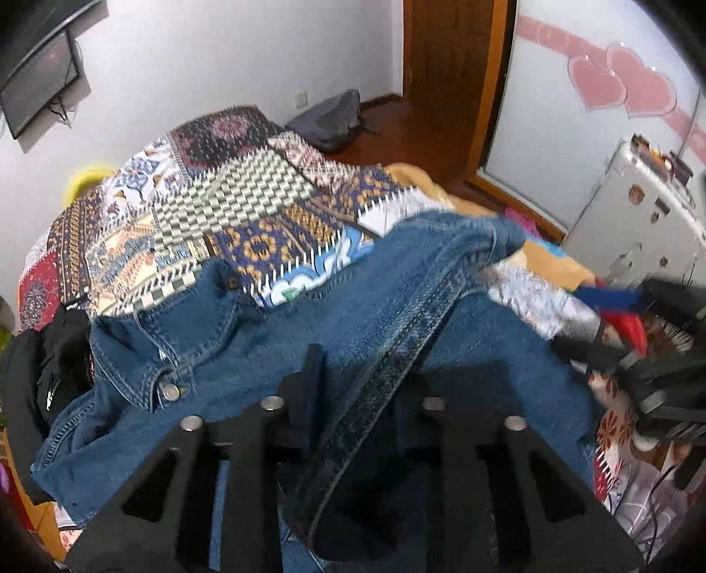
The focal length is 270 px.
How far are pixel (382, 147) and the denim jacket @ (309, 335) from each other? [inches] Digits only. 55.2
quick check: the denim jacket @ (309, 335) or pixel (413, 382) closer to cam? pixel (413, 382)
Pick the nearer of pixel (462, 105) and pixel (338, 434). pixel (338, 434)
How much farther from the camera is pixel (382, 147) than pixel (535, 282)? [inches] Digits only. 45.1
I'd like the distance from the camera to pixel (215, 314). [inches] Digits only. 8.9
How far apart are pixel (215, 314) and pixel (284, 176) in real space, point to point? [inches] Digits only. 11.6
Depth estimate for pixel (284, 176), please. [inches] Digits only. 17.0
